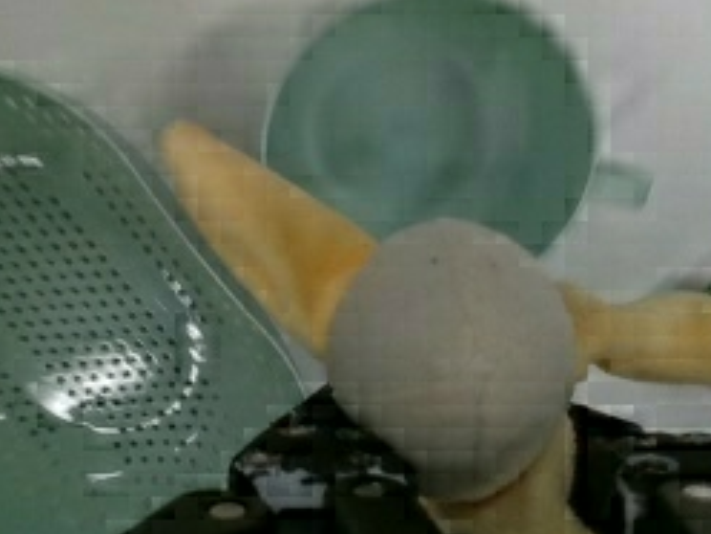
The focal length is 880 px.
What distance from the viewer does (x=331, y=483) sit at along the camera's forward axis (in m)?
0.115

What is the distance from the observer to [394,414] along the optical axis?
0.134 metres

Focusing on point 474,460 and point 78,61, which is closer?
point 474,460

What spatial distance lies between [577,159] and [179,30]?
188 mm

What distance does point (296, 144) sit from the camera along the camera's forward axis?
39.7 centimetres

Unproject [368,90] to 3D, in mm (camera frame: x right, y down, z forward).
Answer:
(6, -81, 406)

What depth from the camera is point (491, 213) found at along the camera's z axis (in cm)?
40.9

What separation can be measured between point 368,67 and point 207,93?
0.245ft

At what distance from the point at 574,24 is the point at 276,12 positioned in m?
0.141

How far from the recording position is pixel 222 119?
0.407m

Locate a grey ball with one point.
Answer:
(454, 354)

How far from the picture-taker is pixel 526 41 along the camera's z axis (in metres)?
0.401

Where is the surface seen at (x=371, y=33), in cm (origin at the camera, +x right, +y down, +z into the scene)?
(0.7, -10.6, 40.2)

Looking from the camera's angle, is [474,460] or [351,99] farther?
[351,99]

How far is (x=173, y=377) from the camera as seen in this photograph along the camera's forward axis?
36.1cm

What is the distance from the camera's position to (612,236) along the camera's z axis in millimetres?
420

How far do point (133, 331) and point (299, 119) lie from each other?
0.121 meters
